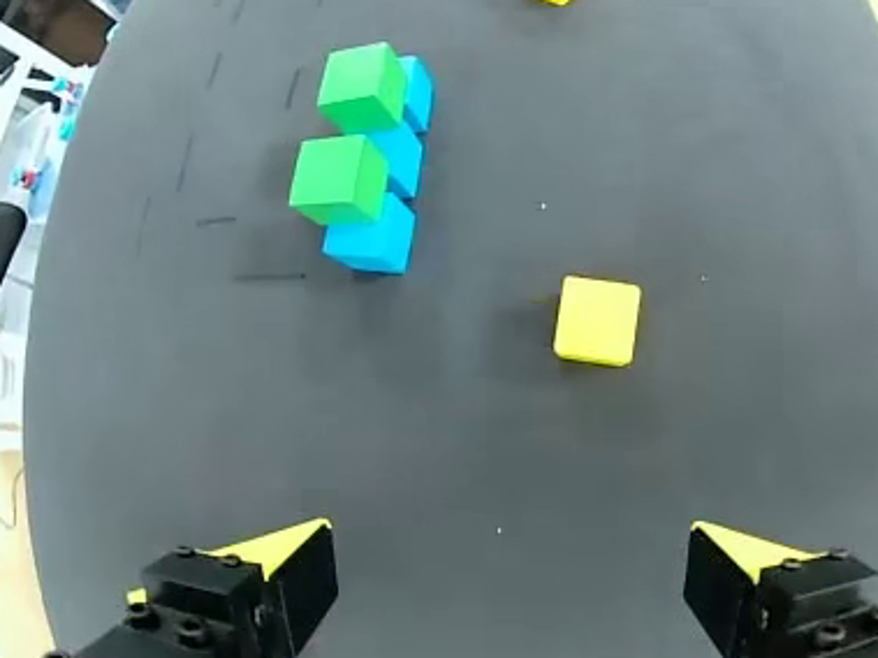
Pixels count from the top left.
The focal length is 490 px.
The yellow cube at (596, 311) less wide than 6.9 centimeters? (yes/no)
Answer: yes
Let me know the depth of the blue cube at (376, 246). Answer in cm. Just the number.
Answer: 20.1
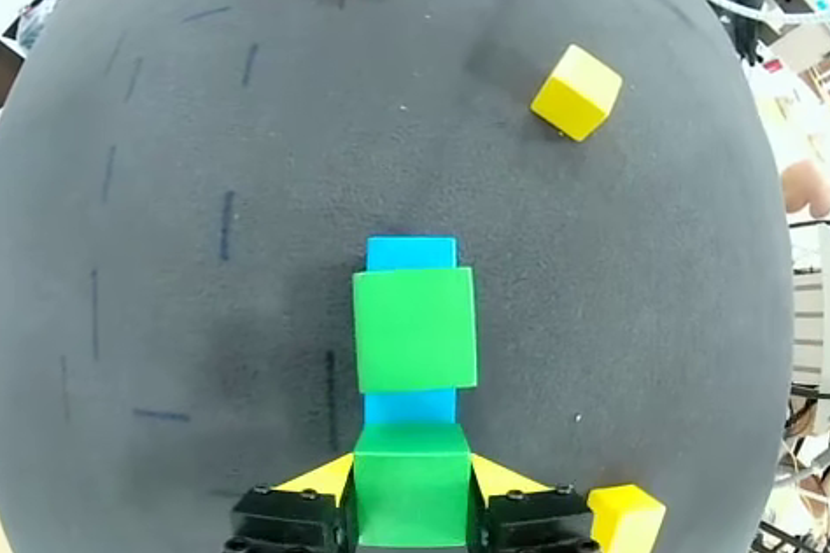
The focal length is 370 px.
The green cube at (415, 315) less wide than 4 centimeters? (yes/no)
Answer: yes
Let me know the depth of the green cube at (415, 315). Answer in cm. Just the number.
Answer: 8.9
